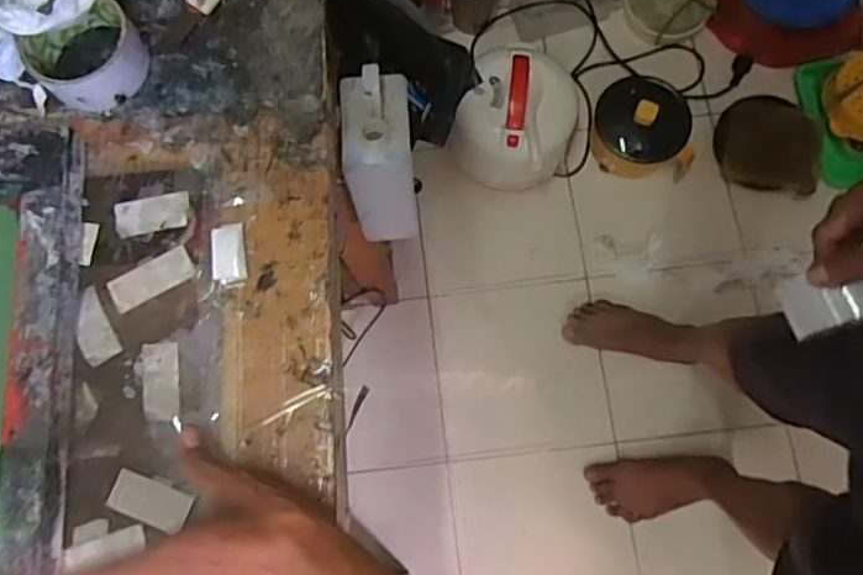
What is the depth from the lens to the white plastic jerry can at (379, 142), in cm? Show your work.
Edge pixels: (369, 64), (384, 242)
Actual size across the view ≈ 17.2 cm
Apparent size = √((384 − 369)² + (242 − 64)²) = 179 px
Focal length ≈ 700 px
Distance = focal length × actual size ÷ apparent size = 700 × 17.2 ÷ 179 = 67.3 cm
